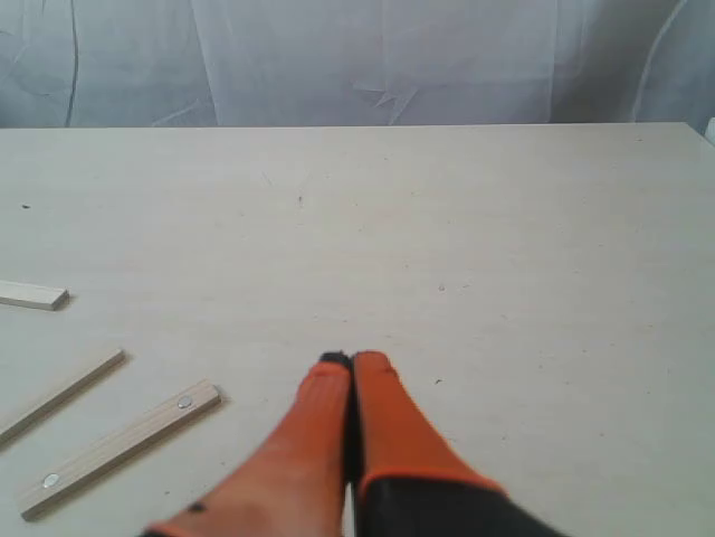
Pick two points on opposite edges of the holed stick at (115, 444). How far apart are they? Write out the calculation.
Actual size ≈ 1.6 cm
Edges: (110, 436), (124, 459)
Size in the image = √((124 - 110)² + (459 - 436)²) = 27 px
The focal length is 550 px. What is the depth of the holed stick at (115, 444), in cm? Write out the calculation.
Distance = focal length · actual size / size in the image = 550 · 1.6 / 27 = 32.6 cm
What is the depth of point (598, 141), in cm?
62.9
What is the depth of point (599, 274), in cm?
42.6
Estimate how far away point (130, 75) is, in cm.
80.7
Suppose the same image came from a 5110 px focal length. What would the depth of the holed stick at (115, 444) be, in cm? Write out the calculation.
Distance = focal length · actual size / size in the image = 5110 · 1.6 / 27 = 302.8 cm
